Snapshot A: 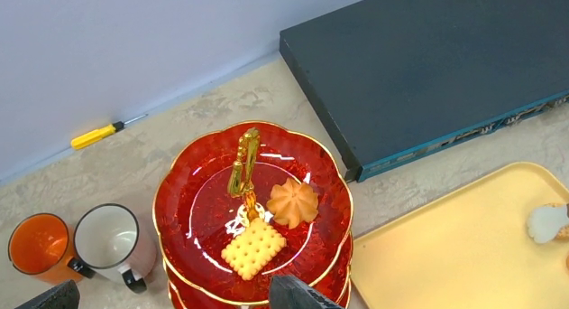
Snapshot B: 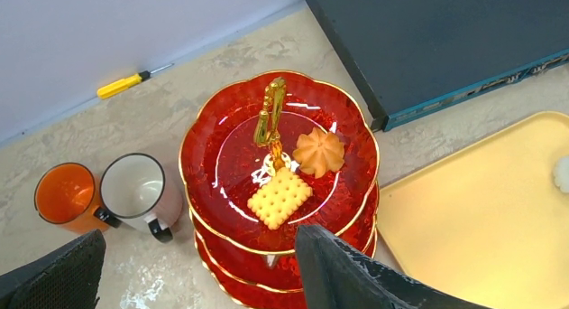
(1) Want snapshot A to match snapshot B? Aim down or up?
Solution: Down.
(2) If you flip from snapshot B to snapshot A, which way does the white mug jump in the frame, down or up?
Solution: Down.
